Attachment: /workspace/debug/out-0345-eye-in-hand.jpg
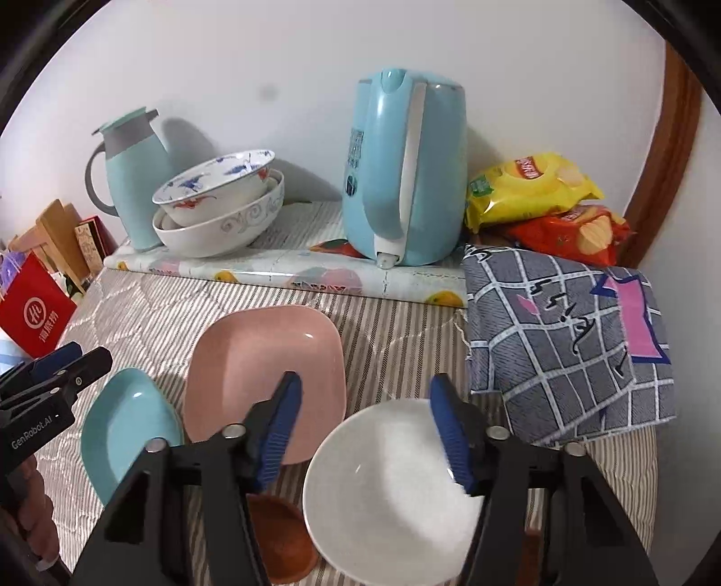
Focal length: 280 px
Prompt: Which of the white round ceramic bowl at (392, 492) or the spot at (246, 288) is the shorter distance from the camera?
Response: The white round ceramic bowl at (392, 492)

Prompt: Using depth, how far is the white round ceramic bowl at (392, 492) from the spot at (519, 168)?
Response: Around 373 mm

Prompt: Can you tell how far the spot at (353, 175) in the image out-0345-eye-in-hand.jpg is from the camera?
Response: Around 260 mm

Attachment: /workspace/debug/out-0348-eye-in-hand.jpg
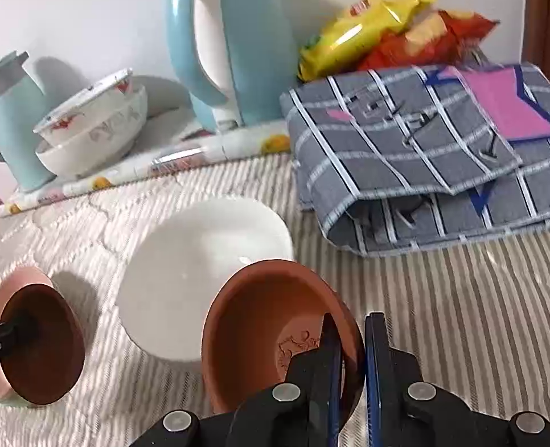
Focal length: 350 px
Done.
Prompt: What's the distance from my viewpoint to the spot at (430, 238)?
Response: Around 241 mm

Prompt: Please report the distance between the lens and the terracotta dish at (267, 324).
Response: Around 133 mm

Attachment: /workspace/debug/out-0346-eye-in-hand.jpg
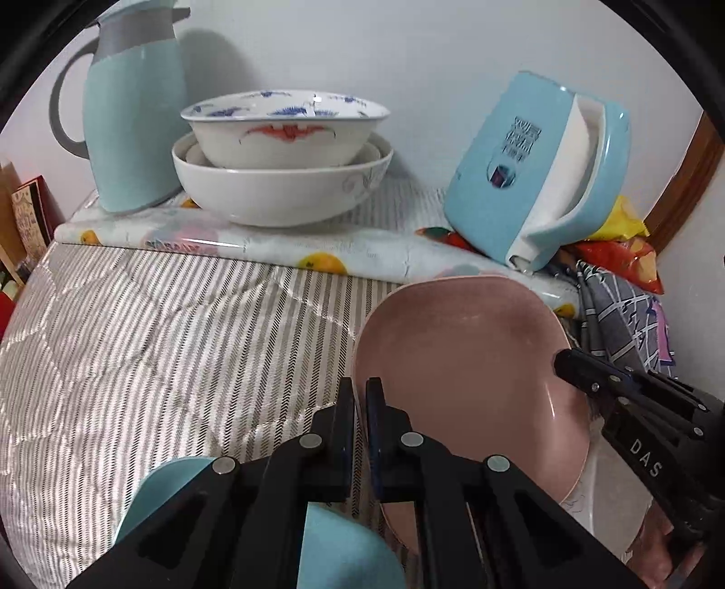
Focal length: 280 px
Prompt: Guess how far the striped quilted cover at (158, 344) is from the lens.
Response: Around 159 mm

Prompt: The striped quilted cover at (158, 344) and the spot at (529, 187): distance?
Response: Around 319 mm

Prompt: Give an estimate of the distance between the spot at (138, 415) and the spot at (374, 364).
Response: Around 157 mm

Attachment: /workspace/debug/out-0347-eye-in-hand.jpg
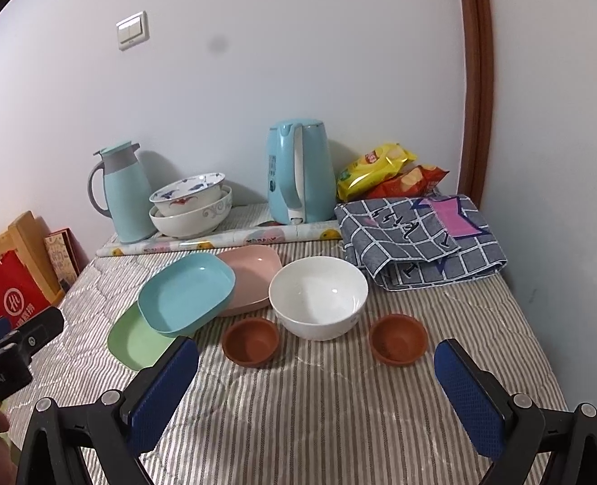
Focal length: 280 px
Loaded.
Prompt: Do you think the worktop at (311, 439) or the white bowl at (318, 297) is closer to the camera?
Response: The worktop

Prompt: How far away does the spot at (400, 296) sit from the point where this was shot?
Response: Around 382 mm

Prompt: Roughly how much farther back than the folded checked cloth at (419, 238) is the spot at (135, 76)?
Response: Around 78 mm

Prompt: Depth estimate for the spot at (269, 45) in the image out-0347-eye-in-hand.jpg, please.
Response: Around 496 mm

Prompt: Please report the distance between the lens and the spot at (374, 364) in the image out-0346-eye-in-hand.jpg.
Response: Around 140 mm

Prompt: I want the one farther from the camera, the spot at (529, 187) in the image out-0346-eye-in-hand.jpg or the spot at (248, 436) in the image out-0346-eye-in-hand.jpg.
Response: The spot at (529, 187) in the image out-0346-eye-in-hand.jpg

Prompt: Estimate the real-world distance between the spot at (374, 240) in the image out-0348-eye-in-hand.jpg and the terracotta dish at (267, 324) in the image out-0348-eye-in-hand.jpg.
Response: Around 145 mm

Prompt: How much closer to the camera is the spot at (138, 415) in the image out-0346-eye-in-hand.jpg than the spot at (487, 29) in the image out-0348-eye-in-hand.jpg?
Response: 153 mm

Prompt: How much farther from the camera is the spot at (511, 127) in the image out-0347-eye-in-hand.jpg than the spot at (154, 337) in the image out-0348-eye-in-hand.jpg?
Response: 221 mm

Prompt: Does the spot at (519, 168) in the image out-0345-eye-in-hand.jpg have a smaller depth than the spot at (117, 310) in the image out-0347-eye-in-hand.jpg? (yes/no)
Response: Yes

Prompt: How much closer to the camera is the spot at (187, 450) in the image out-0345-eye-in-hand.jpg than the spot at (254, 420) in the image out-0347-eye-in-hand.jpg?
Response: 191 mm

